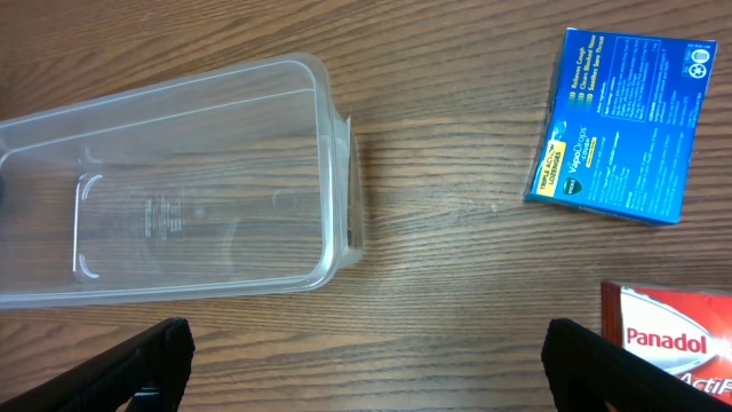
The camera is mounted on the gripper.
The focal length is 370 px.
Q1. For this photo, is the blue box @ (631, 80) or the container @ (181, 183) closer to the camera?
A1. blue box

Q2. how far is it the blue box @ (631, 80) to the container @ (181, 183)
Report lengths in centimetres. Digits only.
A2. 36

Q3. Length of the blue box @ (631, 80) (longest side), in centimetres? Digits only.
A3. 11

